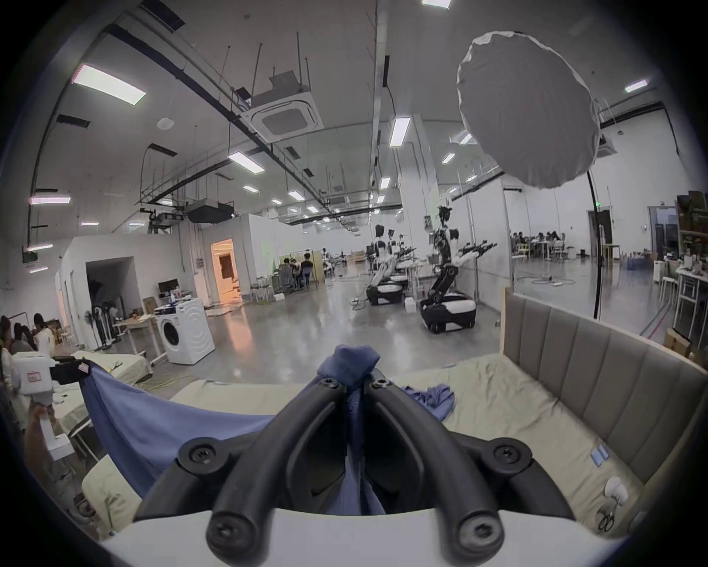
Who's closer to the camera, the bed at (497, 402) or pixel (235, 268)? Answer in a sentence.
The closer one is the bed at (497, 402).

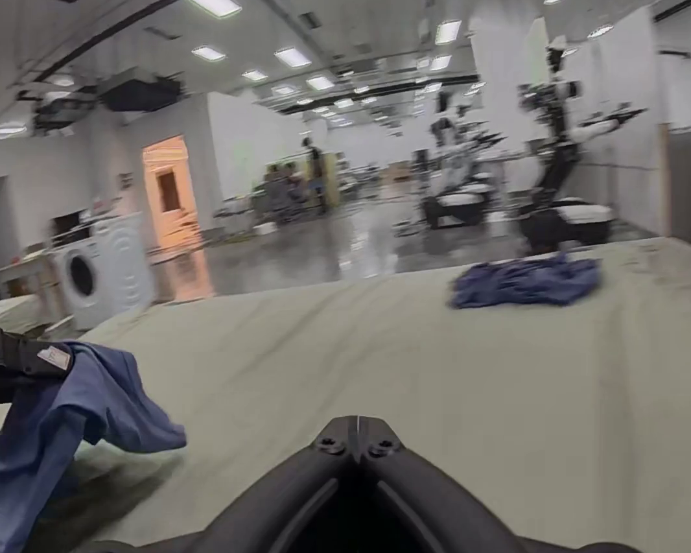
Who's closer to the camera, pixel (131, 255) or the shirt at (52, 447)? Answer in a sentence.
The closer one is the shirt at (52, 447).

